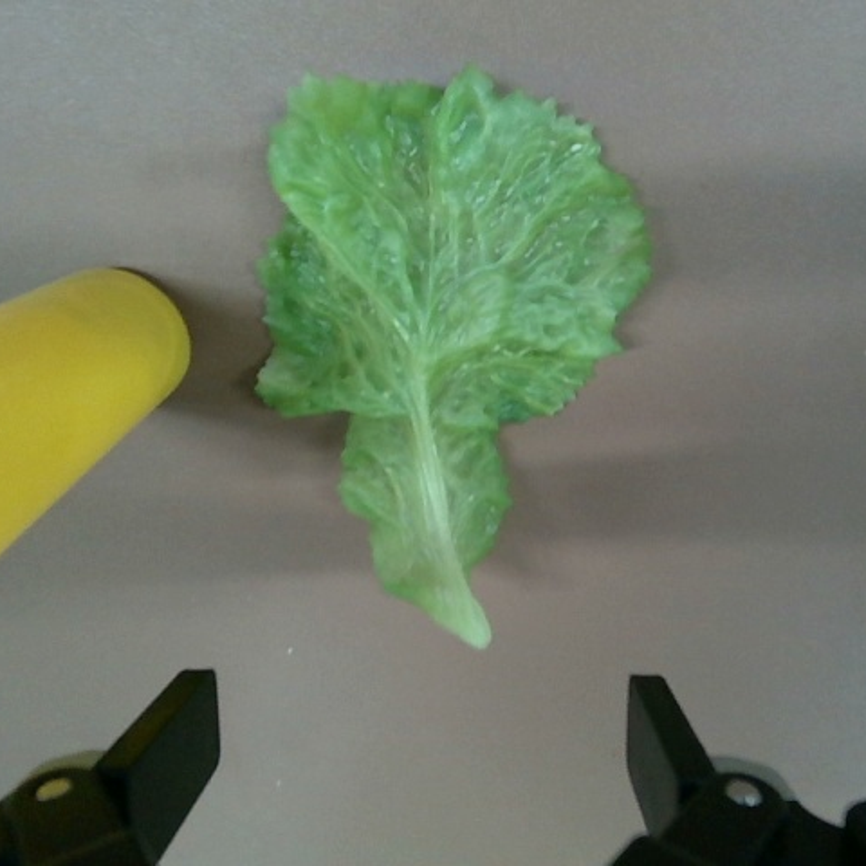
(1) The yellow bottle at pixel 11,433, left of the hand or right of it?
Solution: left
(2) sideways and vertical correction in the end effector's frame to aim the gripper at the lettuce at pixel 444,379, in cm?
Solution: right: 0.2; up: 7.0
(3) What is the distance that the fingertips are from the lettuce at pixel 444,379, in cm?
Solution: 9.5
